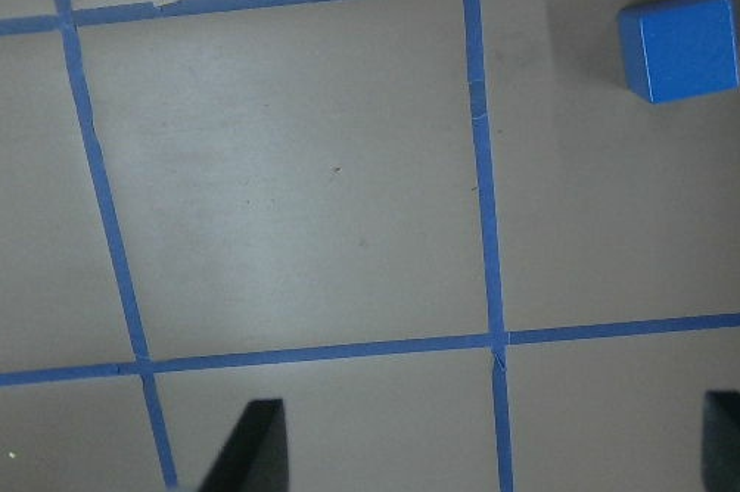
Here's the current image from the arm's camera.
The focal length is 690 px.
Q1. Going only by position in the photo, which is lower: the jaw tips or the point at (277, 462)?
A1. The point at (277, 462)

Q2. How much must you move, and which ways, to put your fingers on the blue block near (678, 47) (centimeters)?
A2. Right by 11.5 cm; up by 9.6 cm; forward by 21.7 cm

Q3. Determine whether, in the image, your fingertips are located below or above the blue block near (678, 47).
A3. Below

